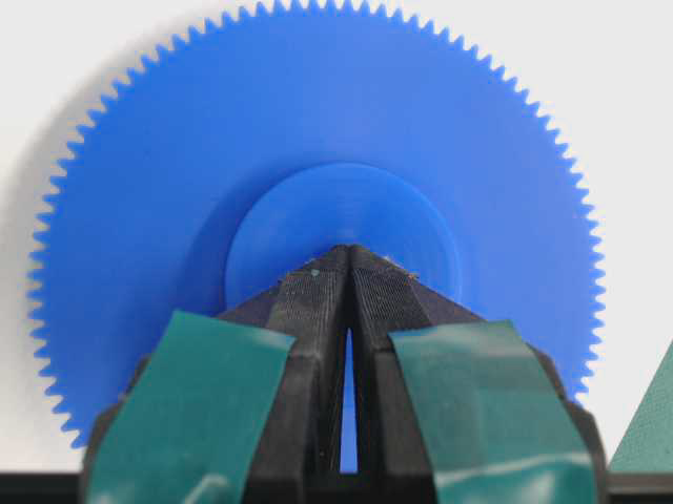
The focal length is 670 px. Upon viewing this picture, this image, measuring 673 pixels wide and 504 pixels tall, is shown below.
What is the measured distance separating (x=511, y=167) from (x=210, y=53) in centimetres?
8.1

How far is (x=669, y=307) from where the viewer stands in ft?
0.60

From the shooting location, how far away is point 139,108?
16.3 cm

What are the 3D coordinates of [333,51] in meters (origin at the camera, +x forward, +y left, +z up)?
(0.169, -0.003, 0.050)

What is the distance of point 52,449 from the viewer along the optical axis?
0.543 feet

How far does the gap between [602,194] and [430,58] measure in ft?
0.20

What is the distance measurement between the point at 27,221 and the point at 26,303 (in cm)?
2.0

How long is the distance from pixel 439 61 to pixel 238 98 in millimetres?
51

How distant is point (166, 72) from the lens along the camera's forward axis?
15.1 cm

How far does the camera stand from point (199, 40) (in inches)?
5.99

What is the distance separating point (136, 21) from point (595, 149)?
0.401 ft

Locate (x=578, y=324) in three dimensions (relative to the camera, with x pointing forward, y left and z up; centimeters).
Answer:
(17.7, -6.7, -2.0)

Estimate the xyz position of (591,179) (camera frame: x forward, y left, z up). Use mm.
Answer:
(178, -71, 18)

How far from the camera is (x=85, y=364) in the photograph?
165 mm

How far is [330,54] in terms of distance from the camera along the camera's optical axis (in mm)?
169

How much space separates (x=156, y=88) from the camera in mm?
157

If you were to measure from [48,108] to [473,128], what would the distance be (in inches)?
4.16

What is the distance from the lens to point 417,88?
6.73 inches
